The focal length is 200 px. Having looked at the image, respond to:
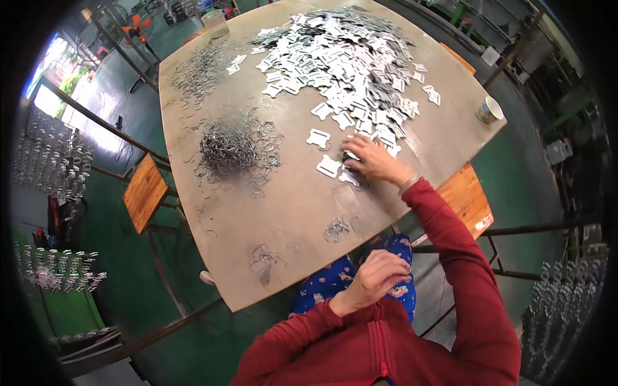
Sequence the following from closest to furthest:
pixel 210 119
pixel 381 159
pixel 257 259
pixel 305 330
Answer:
pixel 305 330 < pixel 381 159 < pixel 257 259 < pixel 210 119

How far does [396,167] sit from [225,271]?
45.5 centimetres

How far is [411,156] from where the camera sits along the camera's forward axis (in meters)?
0.468

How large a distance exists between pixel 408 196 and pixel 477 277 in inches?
7.77

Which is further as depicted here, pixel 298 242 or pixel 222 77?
pixel 222 77

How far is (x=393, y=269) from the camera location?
282mm

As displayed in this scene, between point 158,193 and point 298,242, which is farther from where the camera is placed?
point 158,193

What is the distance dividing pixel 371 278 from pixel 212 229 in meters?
0.388

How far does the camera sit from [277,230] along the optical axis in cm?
44.7

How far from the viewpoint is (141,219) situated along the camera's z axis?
628 mm

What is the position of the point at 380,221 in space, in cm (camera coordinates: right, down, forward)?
(15.7, 5.7, 44.3)

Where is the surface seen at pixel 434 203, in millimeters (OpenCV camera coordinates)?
(217, 12, 307)

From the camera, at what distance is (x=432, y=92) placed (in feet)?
1.652

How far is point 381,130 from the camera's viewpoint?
479 millimetres

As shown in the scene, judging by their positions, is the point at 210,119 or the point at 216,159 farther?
the point at 210,119

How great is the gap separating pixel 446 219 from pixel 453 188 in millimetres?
446

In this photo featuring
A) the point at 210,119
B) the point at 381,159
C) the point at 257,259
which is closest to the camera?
the point at 381,159

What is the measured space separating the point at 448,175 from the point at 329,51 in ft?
1.693

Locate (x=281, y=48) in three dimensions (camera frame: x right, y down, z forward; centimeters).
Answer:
(-11.1, -52.3, 54.7)

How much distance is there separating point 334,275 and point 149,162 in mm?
931

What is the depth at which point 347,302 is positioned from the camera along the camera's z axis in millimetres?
320

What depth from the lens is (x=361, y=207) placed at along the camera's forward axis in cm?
45.0

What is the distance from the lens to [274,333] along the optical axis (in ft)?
1.025
